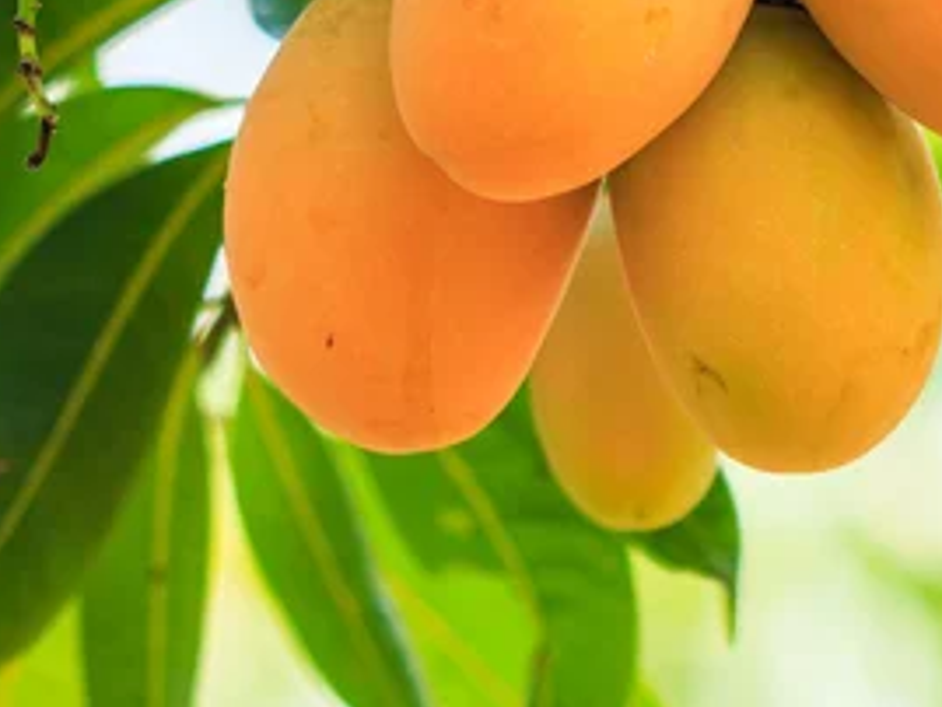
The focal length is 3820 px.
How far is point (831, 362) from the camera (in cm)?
54.2
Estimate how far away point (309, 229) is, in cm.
55.4
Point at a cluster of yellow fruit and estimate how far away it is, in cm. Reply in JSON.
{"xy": [691, 92], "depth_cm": 52.9}
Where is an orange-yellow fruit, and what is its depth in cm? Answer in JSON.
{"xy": [379, 243], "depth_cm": 55.1}
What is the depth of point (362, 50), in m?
0.561
